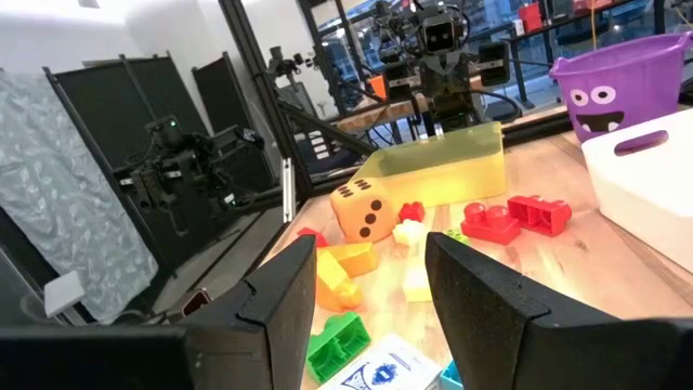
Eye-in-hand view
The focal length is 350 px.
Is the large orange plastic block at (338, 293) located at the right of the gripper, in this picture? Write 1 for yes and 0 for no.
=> 0
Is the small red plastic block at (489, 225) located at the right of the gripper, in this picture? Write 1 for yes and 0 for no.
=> 1
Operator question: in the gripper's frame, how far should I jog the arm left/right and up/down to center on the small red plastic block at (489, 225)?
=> right by 6.3 in, then down by 5.1 in
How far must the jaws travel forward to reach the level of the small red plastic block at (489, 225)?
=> 11.1 in
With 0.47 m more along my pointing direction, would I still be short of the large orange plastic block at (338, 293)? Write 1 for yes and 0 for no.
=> 0
